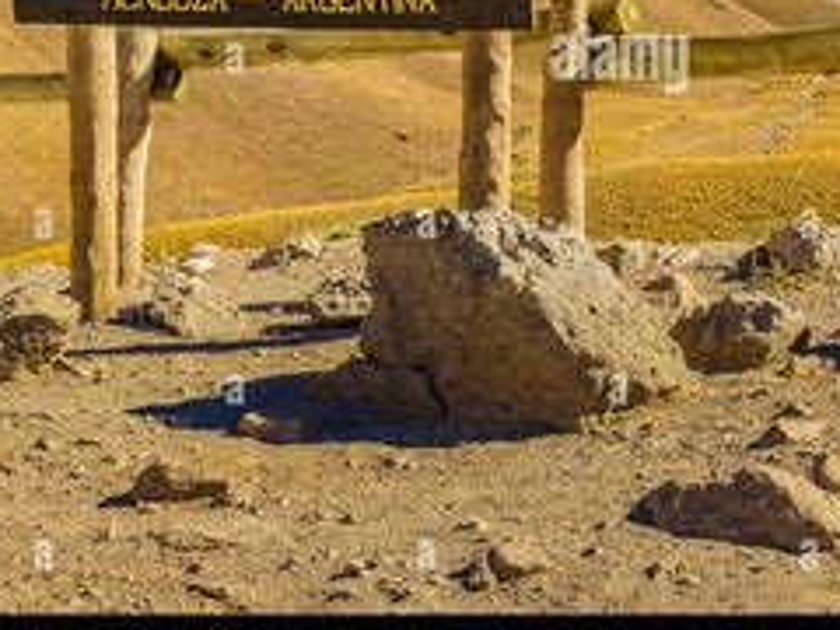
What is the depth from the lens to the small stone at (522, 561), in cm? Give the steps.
Edges: (487, 561), (550, 561)
Real size across the view ≈ 33.2 cm
Size in pixels = 550 - 487 = 63 px
Focal length ≈ 1560 px
Distance = focal length * real size / size in pixels = 1560 * 33.2 / 63 = 822.1 cm
